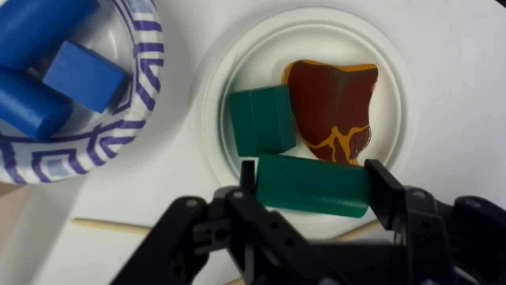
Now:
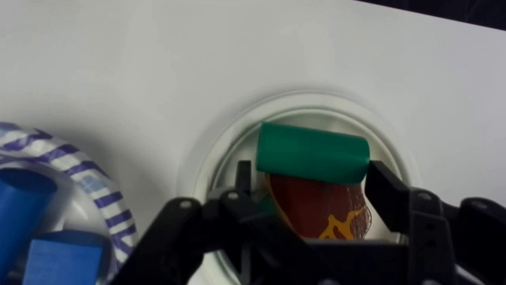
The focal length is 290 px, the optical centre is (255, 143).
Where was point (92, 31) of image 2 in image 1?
out of view
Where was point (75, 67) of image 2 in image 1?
out of view
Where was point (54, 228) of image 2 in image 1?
[84, 43]
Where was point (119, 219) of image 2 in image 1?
[152, 47]
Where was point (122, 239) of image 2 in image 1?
[149, 66]
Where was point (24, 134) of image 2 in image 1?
out of view
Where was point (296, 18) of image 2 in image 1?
out of view
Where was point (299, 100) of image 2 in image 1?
[346, 19]
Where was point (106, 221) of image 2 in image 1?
[140, 44]
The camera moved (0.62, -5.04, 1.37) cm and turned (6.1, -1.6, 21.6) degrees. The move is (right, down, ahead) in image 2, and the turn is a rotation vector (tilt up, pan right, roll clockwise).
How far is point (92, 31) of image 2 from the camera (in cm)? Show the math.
Match in image 1: out of view, so can't triangulate
Estimated depth ≈ 17.9 cm
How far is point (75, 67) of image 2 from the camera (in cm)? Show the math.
Match in image 1: out of view, so can't triangulate
Estimated depth ≈ 17.9 cm
